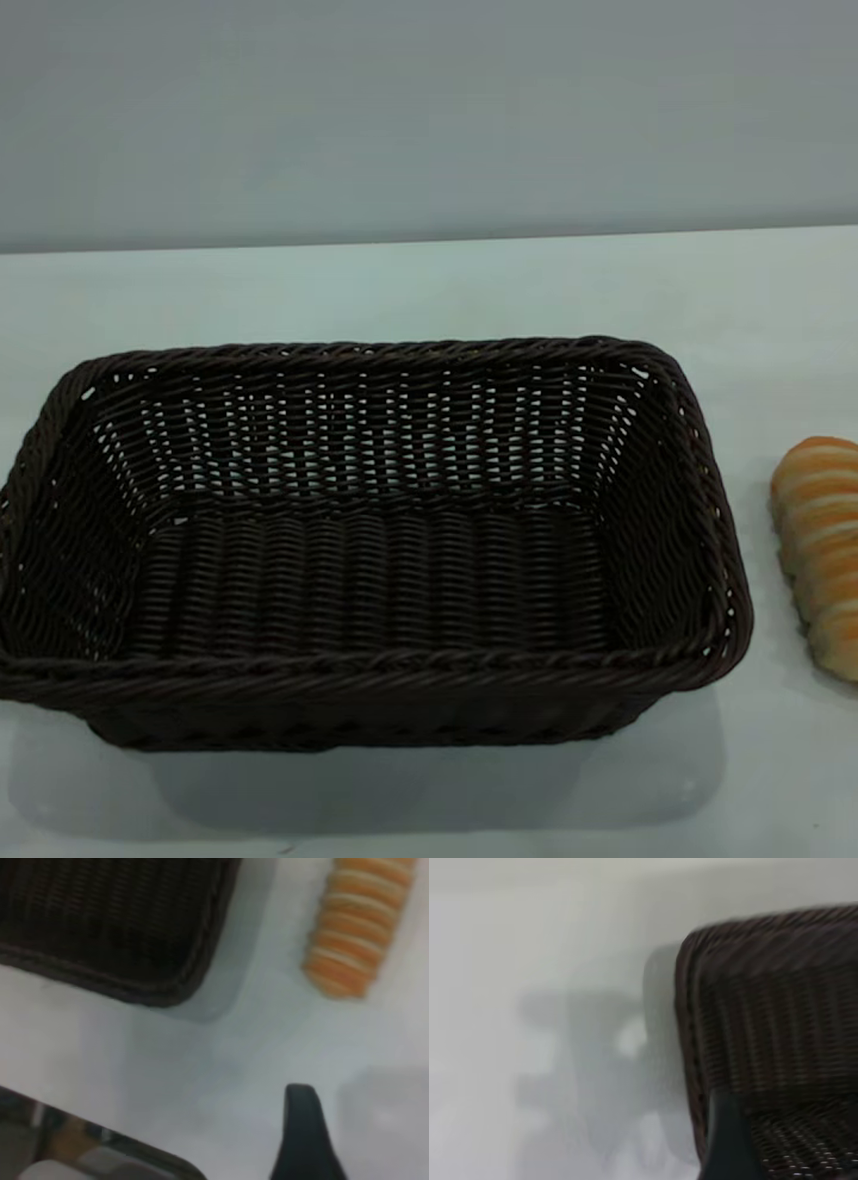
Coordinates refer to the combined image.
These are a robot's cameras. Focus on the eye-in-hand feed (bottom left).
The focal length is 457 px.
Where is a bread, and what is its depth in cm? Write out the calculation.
Pixel: (362, 908)
Opposite edges: (323, 894), (398, 920)
Apparent size = √((398 - 323)² + (920 - 894)²) = 79 px
Actual size ≈ 5.9 cm
Depth = focal length · actual size / apparent size = 457 · 5.9 / 79 = 34.1 cm
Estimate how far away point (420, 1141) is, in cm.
34.4
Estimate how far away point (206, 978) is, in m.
0.407
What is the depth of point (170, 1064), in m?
0.403
